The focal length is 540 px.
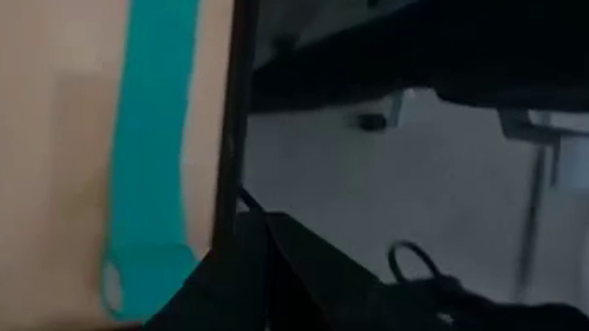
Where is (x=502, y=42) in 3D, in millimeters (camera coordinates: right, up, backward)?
(288, 174, -802)

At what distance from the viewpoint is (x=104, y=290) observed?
34.1cm

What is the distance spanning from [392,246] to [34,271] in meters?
1.484

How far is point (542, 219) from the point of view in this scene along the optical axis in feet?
7.378

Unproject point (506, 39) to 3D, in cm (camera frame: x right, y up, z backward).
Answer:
(29.1, 17.7, -79.6)

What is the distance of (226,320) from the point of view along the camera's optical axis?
0.062m

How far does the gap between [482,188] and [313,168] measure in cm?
77.6

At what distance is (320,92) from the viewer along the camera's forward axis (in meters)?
1.056

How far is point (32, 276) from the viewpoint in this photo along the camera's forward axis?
308 mm

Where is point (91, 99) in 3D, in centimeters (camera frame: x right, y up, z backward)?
(-12.2, 4.0, -31.2)

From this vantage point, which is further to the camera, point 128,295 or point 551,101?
point 551,101

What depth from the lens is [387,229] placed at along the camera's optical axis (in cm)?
168.7

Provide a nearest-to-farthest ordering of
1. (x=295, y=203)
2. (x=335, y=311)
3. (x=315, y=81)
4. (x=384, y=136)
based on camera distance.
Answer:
(x=335, y=311)
(x=315, y=81)
(x=295, y=203)
(x=384, y=136)

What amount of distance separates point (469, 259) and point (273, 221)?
6.584 feet

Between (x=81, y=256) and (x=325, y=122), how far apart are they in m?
1.149

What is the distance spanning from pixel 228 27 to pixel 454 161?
5.108ft

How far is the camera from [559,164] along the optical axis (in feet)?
3.174

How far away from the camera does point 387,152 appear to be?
5.317 ft

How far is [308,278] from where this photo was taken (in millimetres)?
76

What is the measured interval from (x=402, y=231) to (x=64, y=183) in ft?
4.928

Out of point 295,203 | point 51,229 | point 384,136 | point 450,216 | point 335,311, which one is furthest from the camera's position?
point 450,216

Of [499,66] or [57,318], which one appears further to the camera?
[499,66]

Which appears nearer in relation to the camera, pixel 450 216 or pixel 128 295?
pixel 128 295
